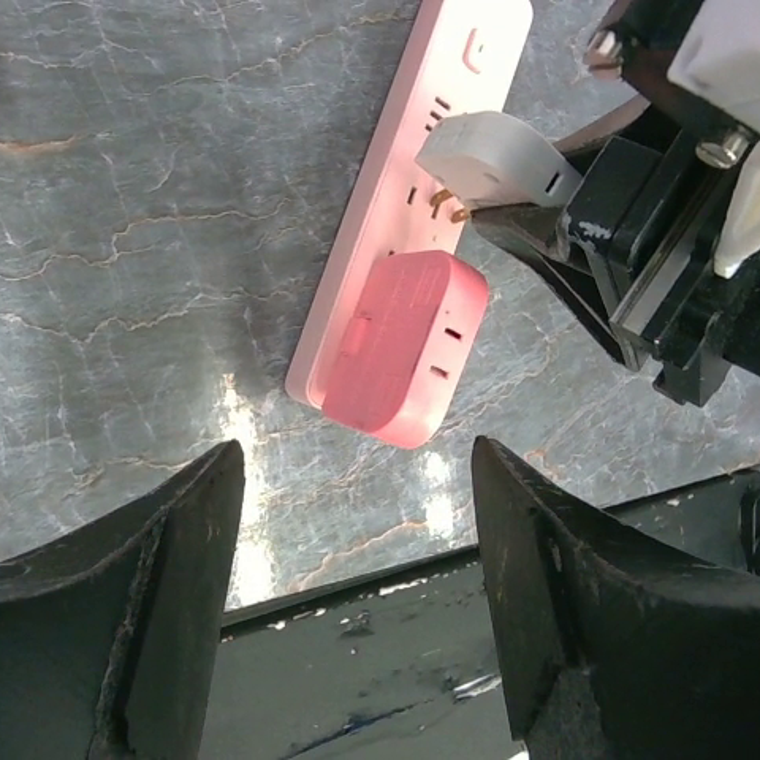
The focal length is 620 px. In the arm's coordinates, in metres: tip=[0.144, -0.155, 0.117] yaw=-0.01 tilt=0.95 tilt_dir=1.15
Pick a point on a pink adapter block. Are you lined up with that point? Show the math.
Pink adapter block: at (410, 331)
Where the gripper would land if it went straight down: (222, 419)
Offset right in the picture ≈ 0.041 m
Offset up in the picture ≈ 0.032 m
Picture right, in the arm's axes = (cos(yaw), sin(yaw)) = (cos(-0.01), sin(-0.01)) = (1.000, -0.010)
Picture up, in the arm's axes = (-sin(yaw), cos(yaw)) = (0.010, 1.000)
Move = offset right · picture right + offset up · picture up = 0.041 · (1.000, -0.010) + 0.032 · (0.010, 1.000) = (0.041, 0.032) m
Target = tip + move = (0.144, -0.155) + (0.041, 0.032) = (0.185, -0.123) m
Length of the move = √(0.041² + 0.032²) = 0.052 m
Lined up (within 0.02 m)? 0.052 ≥ 0.02, so no
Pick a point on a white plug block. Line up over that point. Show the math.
White plug block: at (488, 157)
Where the gripper would land if it went straight down: (222, 419)
Offset right in the picture ≈ 0.052 m
Offset up in the picture ≈ 0.084 m
Picture right, in the arm's axes = (cos(yaw), sin(yaw)) = (cos(-0.01), sin(-0.01)) = (1.000, -0.010)
Picture up, in the arm's axes = (-sin(yaw), cos(yaw)) = (0.010, 1.000)
Move = offset right · picture right + offset up · picture up = 0.052 · (1.000, -0.010) + 0.084 · (0.010, 1.000) = (0.053, 0.083) m
Target = tip + move = (0.144, -0.155) + (0.053, 0.083) = (0.197, -0.072) m
Length of the move = √(0.053² + 0.083²) = 0.098 m
Lined up to begin with (within 0.02 m)? 0.098 ≥ 0.02, so no
